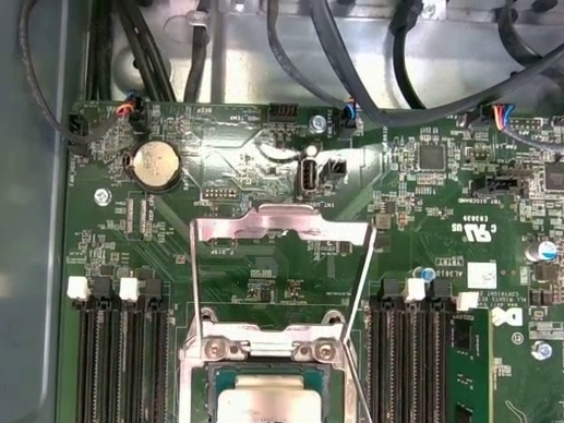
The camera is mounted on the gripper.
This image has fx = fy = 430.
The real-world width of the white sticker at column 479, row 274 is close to 1.3 centimetres.
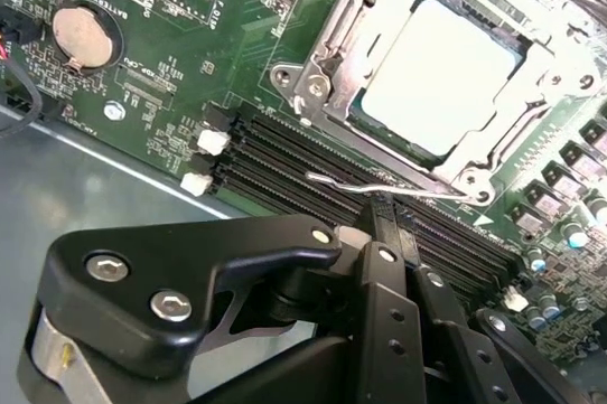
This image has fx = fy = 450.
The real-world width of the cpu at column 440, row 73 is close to 4.3 centimetres.
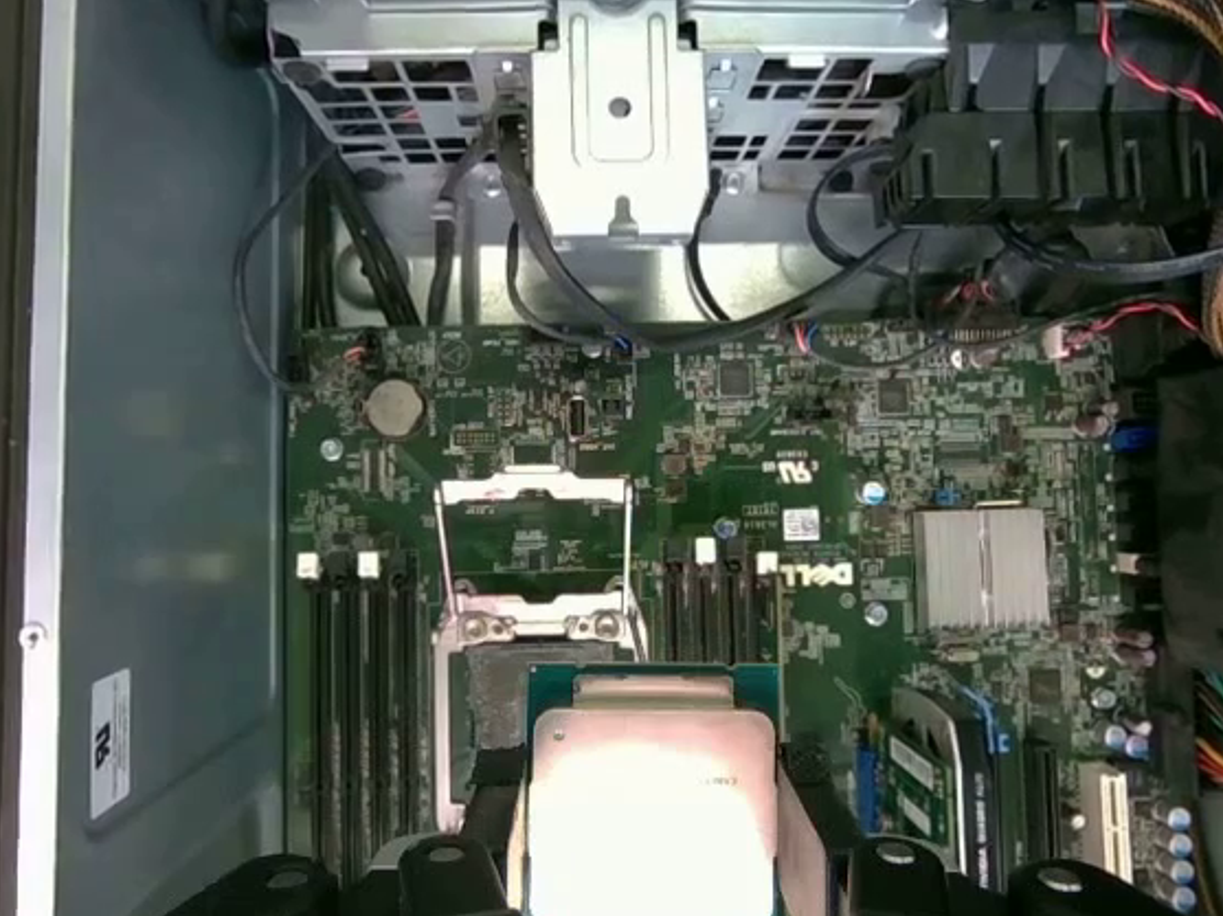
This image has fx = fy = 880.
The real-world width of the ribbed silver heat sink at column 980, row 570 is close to 4.7 centimetres.
